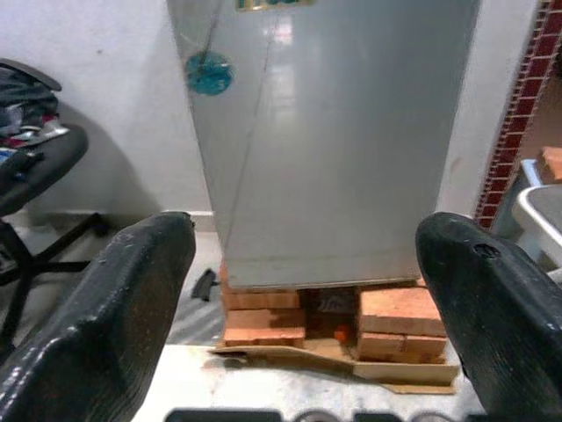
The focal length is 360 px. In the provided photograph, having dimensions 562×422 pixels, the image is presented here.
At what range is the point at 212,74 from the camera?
541 mm

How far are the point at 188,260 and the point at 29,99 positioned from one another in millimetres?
1130

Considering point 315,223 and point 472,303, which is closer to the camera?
point 472,303

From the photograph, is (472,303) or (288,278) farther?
(288,278)

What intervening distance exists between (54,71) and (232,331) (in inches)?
36.46

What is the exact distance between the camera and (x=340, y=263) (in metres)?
0.780

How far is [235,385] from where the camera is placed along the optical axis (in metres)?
0.857

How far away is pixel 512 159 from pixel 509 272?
1.142 m

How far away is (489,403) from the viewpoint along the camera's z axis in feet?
0.238

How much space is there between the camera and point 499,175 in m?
1.055

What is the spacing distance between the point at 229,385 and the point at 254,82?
69.7 centimetres

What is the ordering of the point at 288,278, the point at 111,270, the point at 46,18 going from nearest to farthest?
the point at 111,270 < the point at 288,278 < the point at 46,18

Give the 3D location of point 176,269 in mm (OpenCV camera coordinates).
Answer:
(-26, 14, 87)

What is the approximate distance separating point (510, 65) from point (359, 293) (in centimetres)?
69.0

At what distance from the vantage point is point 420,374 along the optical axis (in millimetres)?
820

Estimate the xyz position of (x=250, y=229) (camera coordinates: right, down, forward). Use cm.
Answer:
(-6.7, 3.7, 72.5)

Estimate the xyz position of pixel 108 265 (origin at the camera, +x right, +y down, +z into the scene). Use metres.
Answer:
(-0.034, 0.010, 0.068)

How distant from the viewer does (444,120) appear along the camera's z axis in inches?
23.37

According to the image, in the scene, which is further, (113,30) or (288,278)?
(113,30)

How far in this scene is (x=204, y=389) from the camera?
33.69 inches

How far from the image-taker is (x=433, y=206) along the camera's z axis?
69.8 cm

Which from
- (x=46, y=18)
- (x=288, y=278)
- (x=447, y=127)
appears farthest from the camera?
(x=46, y=18)

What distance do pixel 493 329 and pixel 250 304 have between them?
3.000 ft
